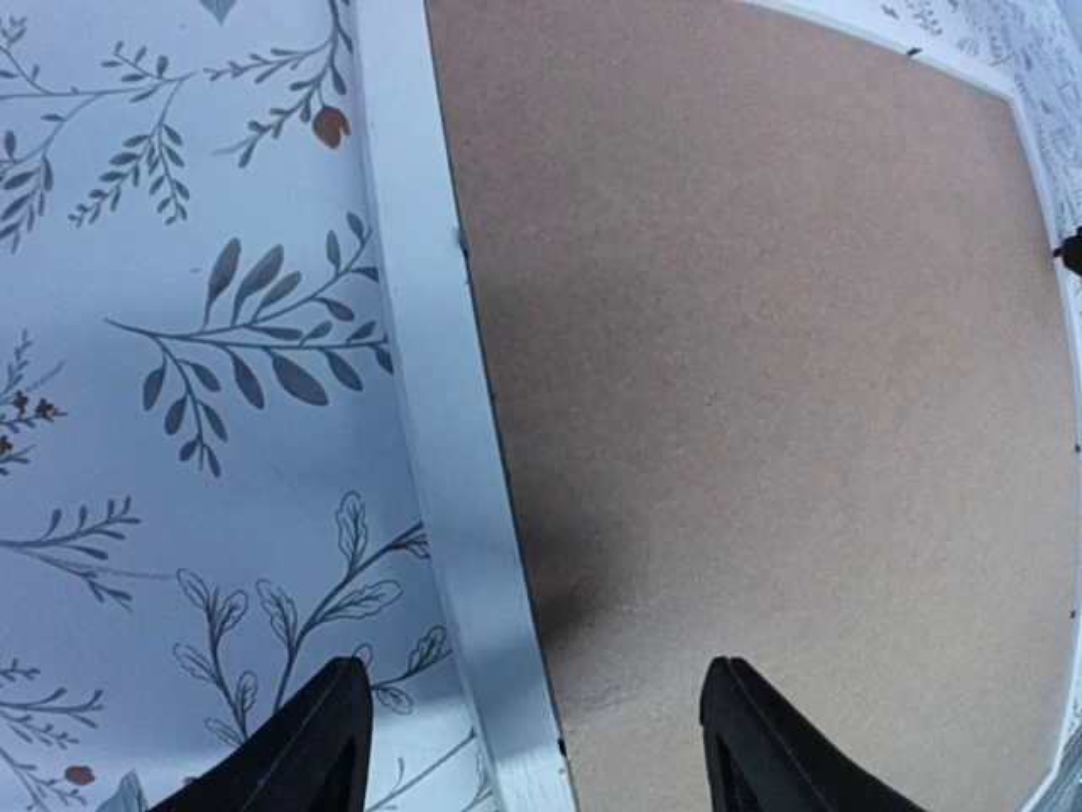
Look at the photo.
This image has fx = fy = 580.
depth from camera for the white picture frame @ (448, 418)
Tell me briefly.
Looks like 10.2cm.
